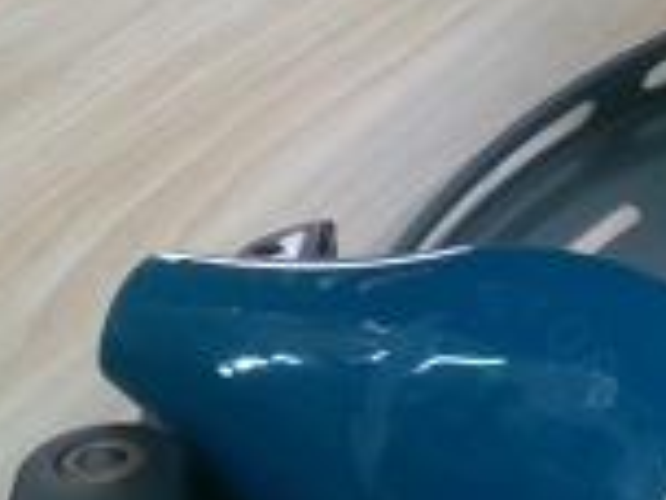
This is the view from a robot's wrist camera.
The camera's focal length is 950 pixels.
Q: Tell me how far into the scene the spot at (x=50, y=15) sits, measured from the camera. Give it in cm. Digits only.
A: 35.7
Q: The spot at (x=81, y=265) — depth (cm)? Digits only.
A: 30.8
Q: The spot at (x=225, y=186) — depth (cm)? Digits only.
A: 31.7
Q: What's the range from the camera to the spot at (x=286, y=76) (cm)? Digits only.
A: 33.5
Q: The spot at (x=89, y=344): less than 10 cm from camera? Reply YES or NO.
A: NO.
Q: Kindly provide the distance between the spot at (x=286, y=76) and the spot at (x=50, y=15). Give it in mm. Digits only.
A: 92
